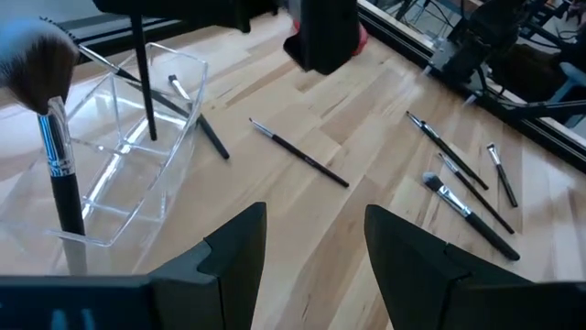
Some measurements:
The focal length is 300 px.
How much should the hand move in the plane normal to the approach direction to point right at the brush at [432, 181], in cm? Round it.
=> 17 centimetres right / 10 centimetres down
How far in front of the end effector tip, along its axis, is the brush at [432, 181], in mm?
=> ~265 millimetres
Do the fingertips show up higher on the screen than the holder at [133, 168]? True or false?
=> False
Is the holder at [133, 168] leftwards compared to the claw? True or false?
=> True
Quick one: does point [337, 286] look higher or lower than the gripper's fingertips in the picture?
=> Lower
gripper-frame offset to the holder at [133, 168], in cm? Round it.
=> 16 centimetres left / 4 centimetres down / 15 centimetres forward
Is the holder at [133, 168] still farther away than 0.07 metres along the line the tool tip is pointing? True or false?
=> True
